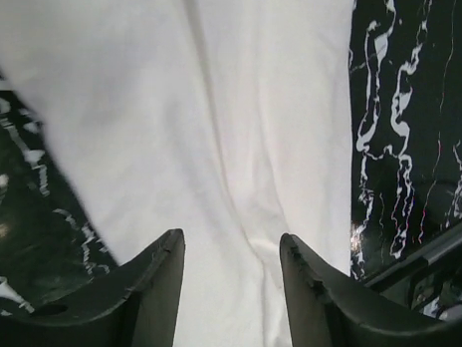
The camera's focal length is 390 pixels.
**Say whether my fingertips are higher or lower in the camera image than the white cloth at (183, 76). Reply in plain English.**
The fingertips are lower in the camera image.

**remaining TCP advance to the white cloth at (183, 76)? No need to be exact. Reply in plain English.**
Looks like 11 cm.

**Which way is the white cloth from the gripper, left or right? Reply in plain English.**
Easy: left.

